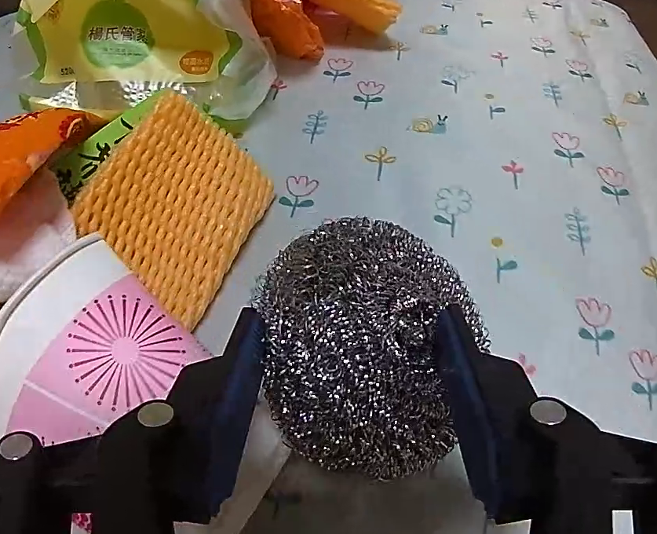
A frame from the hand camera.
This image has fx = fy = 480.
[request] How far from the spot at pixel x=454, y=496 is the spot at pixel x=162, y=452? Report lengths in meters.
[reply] ~0.103 m
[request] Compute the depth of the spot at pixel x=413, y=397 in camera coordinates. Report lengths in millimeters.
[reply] Depth: 125 mm.
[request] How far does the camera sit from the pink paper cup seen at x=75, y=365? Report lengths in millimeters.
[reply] About 127 mm from the camera.
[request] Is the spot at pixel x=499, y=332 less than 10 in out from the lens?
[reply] Yep.
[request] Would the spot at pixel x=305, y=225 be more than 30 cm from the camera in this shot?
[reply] Nope.
